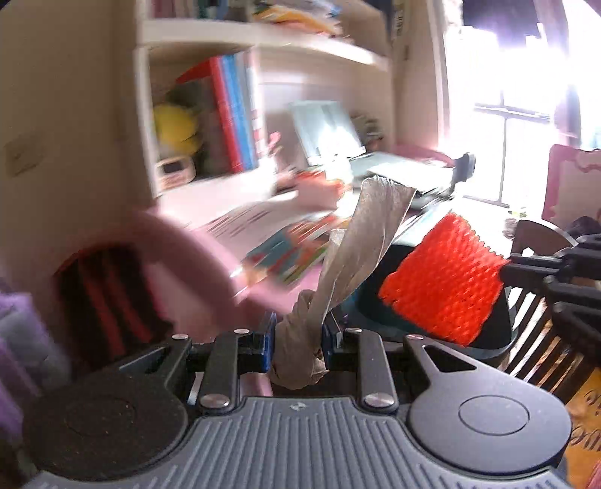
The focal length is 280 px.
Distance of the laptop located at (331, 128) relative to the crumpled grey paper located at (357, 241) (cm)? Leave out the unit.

92.7

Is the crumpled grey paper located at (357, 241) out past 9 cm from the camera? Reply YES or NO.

YES.

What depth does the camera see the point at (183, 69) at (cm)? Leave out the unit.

59.2

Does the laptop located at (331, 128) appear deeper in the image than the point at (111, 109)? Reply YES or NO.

YES.

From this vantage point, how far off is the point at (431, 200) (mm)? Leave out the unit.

633

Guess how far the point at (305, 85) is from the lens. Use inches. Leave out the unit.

38.1

